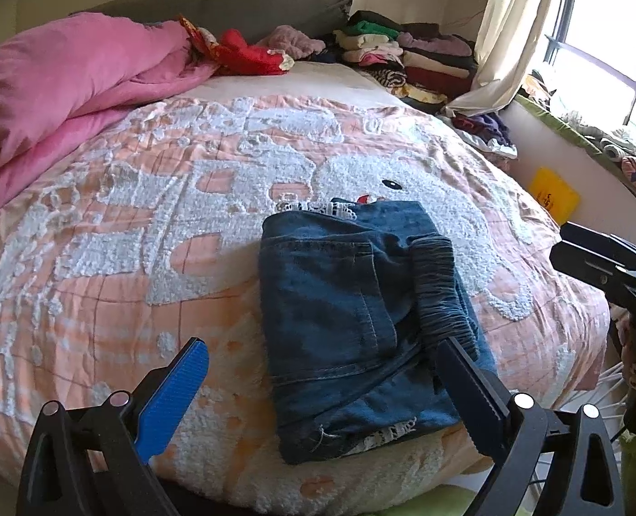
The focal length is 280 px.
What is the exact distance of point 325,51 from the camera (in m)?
1.42

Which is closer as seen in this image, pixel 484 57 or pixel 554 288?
pixel 554 288

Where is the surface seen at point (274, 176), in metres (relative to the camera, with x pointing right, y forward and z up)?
(-0.056, 0.345, 0.104)

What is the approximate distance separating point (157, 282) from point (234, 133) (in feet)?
0.97

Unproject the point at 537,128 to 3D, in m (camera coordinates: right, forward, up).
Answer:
(1.371, 1.222, 0.828)

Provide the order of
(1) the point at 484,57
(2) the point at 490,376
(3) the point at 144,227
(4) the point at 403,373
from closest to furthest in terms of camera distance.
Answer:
1. (2) the point at 490,376
2. (4) the point at 403,373
3. (3) the point at 144,227
4. (1) the point at 484,57

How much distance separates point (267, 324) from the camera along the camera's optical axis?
0.583 feet

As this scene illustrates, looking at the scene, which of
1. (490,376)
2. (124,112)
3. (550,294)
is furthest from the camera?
(124,112)

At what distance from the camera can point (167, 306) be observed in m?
0.20

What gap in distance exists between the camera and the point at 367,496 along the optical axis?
0.518 feet

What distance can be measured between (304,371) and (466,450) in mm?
181

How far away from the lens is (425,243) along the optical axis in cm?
19.9

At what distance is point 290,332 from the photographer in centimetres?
16.8

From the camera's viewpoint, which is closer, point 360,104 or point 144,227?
point 144,227

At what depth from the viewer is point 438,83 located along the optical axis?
1.47 metres

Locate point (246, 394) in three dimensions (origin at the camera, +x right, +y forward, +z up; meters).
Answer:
(-0.049, 0.170, -0.092)

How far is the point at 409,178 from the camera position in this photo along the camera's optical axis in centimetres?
41.5

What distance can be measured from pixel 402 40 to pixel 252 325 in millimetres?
1959

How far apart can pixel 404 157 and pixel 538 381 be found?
1.390 feet

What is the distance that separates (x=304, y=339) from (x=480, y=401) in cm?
11.5

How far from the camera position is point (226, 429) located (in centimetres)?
15.3

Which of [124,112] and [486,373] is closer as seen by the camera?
[486,373]

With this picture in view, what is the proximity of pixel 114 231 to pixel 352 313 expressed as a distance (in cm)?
25.7
